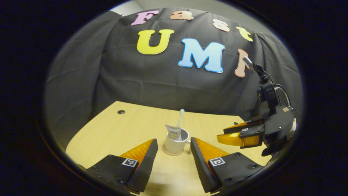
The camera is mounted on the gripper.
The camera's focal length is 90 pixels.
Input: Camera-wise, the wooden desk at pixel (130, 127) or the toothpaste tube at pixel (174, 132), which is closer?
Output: toothpaste tube
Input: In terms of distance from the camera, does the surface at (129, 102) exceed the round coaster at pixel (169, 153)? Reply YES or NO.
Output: YES.
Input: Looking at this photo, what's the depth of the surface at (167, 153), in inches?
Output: 12.1
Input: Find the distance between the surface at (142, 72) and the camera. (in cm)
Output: 77.0
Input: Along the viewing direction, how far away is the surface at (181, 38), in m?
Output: 0.666
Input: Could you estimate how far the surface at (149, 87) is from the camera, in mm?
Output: 807
